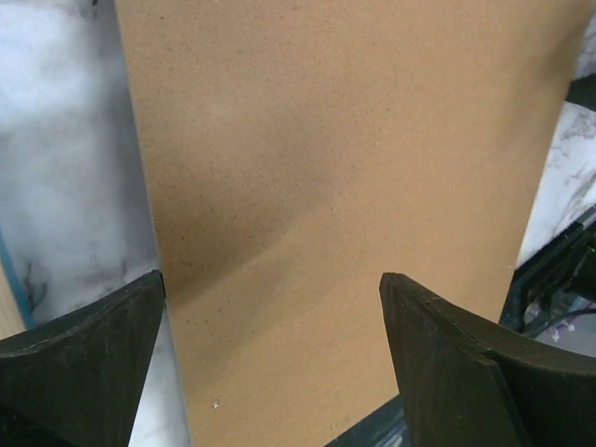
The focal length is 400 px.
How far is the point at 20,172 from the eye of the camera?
0.123 m

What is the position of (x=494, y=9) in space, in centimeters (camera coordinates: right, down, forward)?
(10.3, -11.2, 20.9)

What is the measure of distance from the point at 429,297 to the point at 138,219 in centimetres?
10.8

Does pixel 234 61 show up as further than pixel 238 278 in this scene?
No

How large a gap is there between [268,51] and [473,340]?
0.119 m

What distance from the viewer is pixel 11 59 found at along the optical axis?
0.112m

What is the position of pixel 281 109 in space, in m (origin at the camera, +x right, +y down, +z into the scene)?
(-0.006, -0.045, 0.158)

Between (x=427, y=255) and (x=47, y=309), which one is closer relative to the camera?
(x=47, y=309)

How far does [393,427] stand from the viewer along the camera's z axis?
1.163 ft

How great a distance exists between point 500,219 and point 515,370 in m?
0.269

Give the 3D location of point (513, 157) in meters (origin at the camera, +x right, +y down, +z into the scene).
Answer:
(0.152, -0.046, 0.278)

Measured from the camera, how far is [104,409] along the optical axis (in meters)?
0.097

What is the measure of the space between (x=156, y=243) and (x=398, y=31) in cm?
13.8

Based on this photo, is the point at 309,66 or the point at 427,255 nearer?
the point at 309,66

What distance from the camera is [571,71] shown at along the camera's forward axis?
0.281m

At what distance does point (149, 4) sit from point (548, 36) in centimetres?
24.3

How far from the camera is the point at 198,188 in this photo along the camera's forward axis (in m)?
0.149

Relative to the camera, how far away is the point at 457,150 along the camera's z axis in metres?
0.236

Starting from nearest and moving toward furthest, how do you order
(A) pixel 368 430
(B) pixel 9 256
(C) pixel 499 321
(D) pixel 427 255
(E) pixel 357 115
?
1. (B) pixel 9 256
2. (E) pixel 357 115
3. (D) pixel 427 255
4. (A) pixel 368 430
5. (C) pixel 499 321

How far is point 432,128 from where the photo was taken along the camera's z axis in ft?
0.705

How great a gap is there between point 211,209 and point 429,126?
12.8 centimetres

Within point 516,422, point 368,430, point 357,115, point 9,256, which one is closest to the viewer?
point 516,422

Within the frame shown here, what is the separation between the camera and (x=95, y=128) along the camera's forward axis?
0.131 metres
